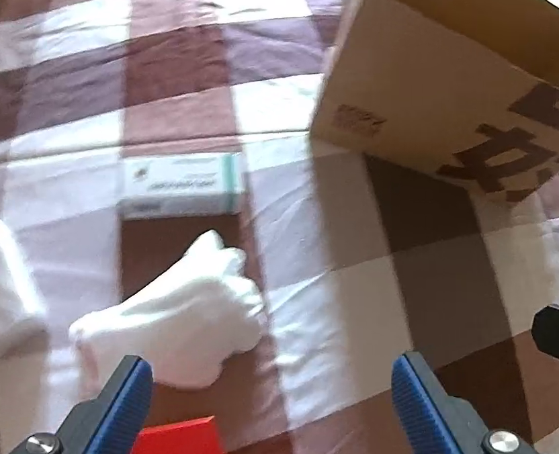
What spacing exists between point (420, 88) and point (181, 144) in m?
0.20

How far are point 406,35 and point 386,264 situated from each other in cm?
18.0

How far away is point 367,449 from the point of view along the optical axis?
0.869 feet

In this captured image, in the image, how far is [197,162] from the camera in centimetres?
30.7

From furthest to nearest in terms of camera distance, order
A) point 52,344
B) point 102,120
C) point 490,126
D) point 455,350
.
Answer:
1. point 102,120
2. point 455,350
3. point 490,126
4. point 52,344

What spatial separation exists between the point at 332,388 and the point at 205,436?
10.7cm

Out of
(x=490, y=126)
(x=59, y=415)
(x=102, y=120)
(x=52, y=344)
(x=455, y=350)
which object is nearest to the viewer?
(x=59, y=415)

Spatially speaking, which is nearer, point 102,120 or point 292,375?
point 292,375

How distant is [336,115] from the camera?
0.34 metres

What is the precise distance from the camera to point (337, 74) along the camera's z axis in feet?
0.99

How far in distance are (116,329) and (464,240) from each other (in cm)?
30.1

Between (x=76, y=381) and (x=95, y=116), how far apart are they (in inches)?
9.17

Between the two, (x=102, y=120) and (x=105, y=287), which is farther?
(x=102, y=120)

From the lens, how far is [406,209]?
0.36 m

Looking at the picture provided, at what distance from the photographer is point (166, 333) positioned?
24.2 cm

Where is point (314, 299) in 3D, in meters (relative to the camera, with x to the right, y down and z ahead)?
(0.026, 0.055, 0.308)

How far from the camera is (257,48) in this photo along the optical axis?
41.7 cm

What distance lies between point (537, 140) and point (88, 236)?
36.6 cm

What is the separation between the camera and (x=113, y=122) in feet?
1.14

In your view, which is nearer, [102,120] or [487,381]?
[487,381]

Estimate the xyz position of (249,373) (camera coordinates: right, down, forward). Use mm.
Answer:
(-21, 102, 277)

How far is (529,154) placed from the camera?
11.87 inches

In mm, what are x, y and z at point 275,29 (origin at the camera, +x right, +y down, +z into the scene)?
(-4, -226, 436)
